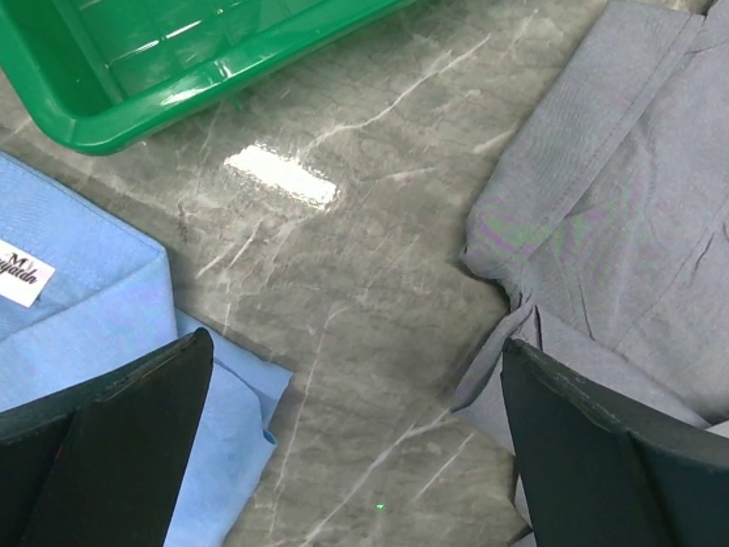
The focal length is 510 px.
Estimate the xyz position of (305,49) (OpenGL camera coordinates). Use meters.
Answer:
(-0.021, 0.080, -0.185)

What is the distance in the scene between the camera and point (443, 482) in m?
0.27

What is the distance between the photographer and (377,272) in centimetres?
25.7

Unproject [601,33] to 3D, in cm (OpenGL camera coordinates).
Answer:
(11.3, 11.5, -24.2)

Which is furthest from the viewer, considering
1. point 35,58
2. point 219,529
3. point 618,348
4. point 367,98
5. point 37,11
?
point 618,348

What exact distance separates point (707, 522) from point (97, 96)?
241 mm

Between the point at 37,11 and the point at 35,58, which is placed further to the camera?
the point at 37,11

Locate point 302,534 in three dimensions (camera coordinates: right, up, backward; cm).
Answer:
(-3.2, -13.6, -26.2)

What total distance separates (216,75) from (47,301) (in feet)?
0.39

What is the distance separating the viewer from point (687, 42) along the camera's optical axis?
0.25m

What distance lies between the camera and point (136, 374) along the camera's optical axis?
0.11m

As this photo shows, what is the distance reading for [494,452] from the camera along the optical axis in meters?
0.27

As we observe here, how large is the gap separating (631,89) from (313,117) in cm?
15.2

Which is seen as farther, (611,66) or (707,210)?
(707,210)

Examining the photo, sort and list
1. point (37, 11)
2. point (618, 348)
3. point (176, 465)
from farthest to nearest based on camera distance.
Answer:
point (618, 348)
point (37, 11)
point (176, 465)

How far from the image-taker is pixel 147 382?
109 mm

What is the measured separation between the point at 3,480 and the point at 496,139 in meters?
0.24

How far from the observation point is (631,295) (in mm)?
268

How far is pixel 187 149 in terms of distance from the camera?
240mm

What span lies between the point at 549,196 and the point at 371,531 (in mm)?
194

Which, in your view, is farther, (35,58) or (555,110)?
(555,110)

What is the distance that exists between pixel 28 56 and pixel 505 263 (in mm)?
199

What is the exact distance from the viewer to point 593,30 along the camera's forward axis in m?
0.24
